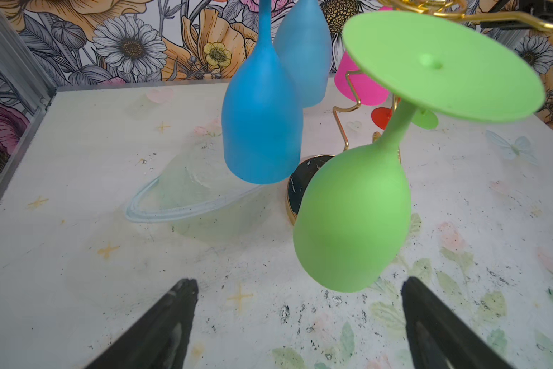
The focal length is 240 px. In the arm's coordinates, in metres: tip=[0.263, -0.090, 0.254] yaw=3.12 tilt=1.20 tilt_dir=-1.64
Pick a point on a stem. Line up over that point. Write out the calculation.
Stem: at (400, 122)
Going straight down, the gripper lands at: (273, 355)
Offset right in the picture ≈ 0.047 m
Offset up in the picture ≈ 0.065 m
Picture right, in the arm's axes = (cos(yaw), sin(yaw)) = (cos(3.12), sin(3.12)) = (-1.000, 0.022)
Picture up, in the arm's axes = (-sin(yaw), cos(yaw)) = (-0.022, -1.000)
Move = offset right × picture right + offset up × picture up = 0.047 × (-1.000, 0.022) + 0.065 × (-0.022, -1.000) = (-0.048, -0.064) m
Target = tip + move = (0.263, -0.090) + (-0.048, -0.064) = (0.215, -0.154) m
Length of the move = √((-0.048)² + (-0.064)²) = 0.080 m
Lined up already (within 0.02 m)? 0.080 ≥ 0.02, so no
